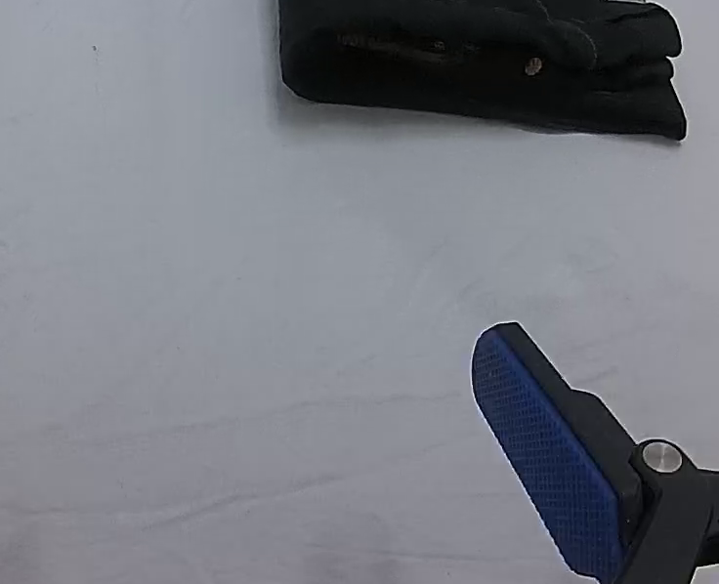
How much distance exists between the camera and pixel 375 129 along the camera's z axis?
0.307 metres

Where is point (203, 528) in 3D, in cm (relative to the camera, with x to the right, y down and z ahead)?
(-5.2, 8.8, 20.3)

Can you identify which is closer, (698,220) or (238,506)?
(238,506)

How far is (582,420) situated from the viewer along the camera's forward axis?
0.098m

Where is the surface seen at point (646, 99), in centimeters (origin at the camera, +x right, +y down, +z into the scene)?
(19.4, -11.3, 35.1)

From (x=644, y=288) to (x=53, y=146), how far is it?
0.311 m

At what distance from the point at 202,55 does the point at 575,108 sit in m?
0.224

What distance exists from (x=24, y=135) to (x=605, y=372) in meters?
0.305

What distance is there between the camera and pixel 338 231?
0.898 ft

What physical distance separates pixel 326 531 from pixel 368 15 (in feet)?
0.776

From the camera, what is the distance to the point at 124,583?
0.611 ft

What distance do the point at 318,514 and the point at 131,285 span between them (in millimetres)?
120

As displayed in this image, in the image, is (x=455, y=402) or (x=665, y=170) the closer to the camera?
(x=455, y=402)

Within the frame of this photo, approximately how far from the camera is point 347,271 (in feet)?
0.868

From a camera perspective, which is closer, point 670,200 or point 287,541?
point 287,541

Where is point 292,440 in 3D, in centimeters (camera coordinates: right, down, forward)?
(-2.4, 5.8, 22.6)

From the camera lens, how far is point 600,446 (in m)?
0.091

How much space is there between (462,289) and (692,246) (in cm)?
16.1

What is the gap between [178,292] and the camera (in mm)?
241

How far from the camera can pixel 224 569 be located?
0.198 m

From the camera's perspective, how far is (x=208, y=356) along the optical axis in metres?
0.233
